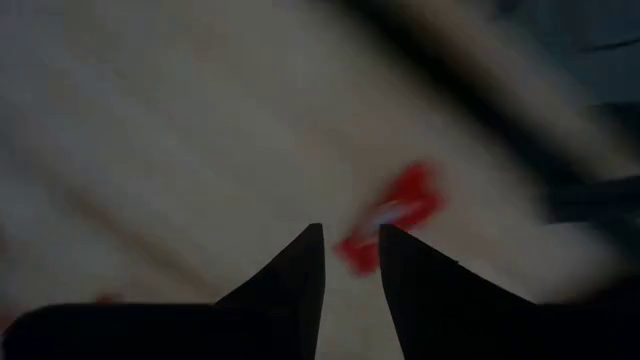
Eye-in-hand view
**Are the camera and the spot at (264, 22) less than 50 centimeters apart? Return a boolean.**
True

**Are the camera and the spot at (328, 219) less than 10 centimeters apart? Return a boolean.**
False

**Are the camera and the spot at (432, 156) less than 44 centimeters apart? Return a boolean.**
True

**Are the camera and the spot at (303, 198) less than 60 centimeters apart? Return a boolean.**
True

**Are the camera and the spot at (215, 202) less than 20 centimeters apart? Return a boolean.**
False

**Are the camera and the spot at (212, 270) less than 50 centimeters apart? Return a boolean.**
True

